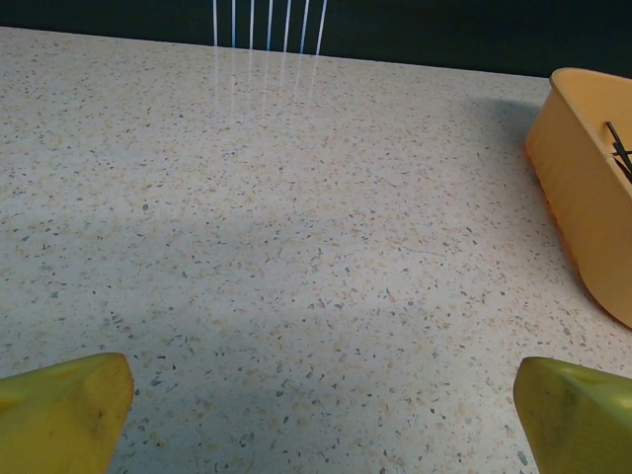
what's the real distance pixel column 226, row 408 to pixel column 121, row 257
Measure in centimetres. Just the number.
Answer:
9.9
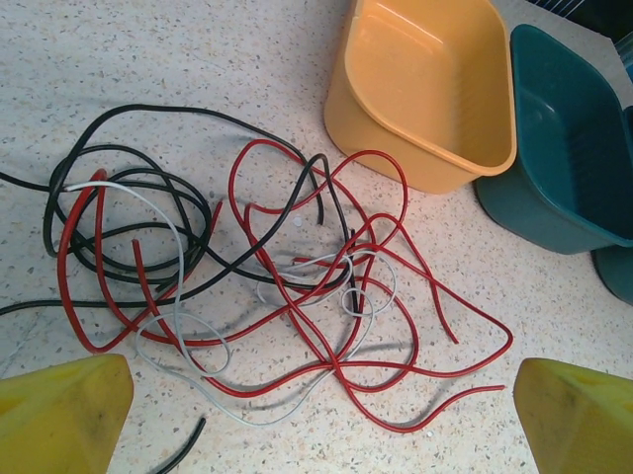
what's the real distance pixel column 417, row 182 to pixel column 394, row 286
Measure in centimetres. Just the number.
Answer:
9.3
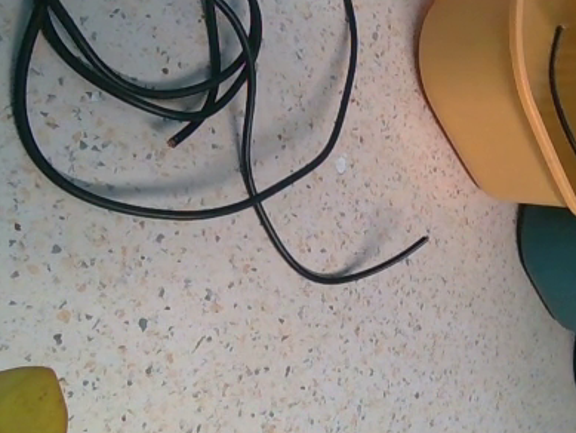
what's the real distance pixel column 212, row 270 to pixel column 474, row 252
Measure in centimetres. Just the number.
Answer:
20.3
